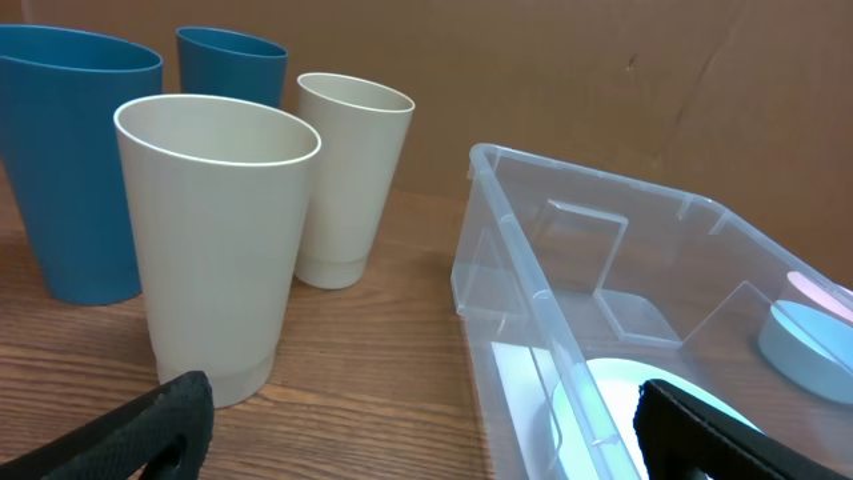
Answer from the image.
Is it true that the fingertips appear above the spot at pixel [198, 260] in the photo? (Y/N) N
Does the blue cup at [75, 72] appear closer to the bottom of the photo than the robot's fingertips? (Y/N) N
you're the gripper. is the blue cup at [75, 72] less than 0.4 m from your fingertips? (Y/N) Y
